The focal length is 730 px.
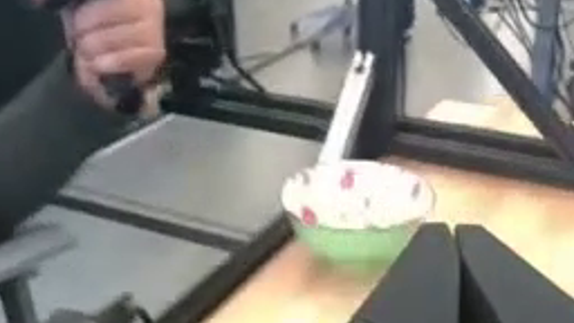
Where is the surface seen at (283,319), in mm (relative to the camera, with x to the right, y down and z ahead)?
(0, 112, 522)

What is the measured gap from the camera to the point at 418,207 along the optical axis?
1.975ft

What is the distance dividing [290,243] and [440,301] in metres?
0.556

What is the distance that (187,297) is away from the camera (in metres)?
0.549

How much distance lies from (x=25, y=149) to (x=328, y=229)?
256 millimetres

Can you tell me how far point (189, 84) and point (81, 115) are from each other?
0.340m

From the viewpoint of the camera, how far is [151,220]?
7.954 feet

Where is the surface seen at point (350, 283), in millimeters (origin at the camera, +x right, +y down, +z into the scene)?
(51, 94, 561)

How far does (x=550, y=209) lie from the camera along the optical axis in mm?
666

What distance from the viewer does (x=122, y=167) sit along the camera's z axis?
2.804m

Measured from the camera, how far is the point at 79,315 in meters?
0.437

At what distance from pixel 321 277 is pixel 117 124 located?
20.4 centimetres

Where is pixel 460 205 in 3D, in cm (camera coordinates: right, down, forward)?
(16.8, 4.2, 68.4)

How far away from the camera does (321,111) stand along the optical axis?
84.6 cm

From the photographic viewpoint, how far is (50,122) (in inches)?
23.74

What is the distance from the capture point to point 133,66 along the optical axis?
0.542 m

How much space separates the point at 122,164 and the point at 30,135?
7.387 feet
